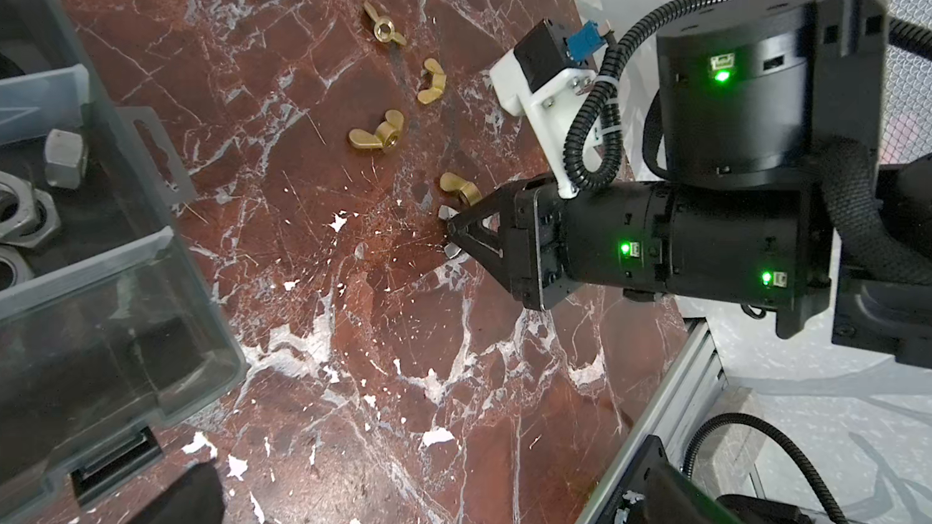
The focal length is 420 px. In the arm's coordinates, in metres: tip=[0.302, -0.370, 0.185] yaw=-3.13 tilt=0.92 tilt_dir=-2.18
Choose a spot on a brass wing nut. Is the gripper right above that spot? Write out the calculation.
Brass wing nut: pixel (430, 95)
Spot straight below the gripper: (241, 417)
Gap right in the picture ≈ 0.117 m
Gap up in the picture ≈ 0.220 m
Picture right, in the arm's axes = (cos(yaw), sin(yaw)) = (cos(-3.13), sin(-3.13)) = (-1.000, -0.012)
Picture up, in the arm's axes = (-sin(yaw), cos(yaw)) = (0.012, -1.000)
Move = gap right * picture right + gap up * picture up = 0.117 * (-1.000, -0.012) + 0.220 * (0.012, -1.000) = (-0.114, -0.221) m
Goal = tip + move = (0.302, -0.370) + (-0.114, -0.221) = (0.188, -0.591) m
Length of the move = sqrt((-0.114)^2 + (-0.221)^2) = 0.249 m
Lined up (within 0.02 m)? 0.249 >= 0.02, so no
